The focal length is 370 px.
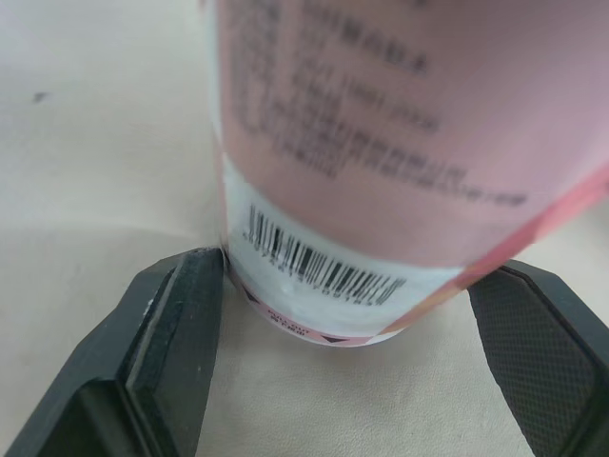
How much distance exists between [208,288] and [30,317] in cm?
4.6

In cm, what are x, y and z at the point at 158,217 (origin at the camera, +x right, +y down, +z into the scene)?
(-4.1, -0.3, 10.3)

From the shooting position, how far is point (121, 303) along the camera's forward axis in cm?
6.5

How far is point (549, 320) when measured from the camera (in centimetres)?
6.5

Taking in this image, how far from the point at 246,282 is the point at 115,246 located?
0.142 ft

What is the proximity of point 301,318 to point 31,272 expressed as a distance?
0.231 ft

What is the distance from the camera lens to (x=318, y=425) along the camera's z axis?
88mm

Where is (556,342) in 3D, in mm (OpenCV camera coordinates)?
(43, 19, 64)

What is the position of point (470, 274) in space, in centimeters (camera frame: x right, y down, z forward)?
(2.9, 0.8, 6.7)

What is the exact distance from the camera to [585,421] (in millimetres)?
60

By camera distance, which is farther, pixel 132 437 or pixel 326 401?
pixel 326 401

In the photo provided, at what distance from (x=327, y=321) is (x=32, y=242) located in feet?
0.26

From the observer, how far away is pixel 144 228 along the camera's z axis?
0.10m

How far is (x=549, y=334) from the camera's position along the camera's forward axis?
6.5 cm

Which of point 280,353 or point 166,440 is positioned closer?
point 166,440

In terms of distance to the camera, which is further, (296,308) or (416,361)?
(416,361)

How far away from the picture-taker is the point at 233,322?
95 mm

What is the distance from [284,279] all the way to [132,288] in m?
0.03

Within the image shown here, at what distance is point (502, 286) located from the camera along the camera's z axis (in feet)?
0.26

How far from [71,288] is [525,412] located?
105 millimetres

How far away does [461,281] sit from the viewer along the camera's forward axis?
6.9 cm
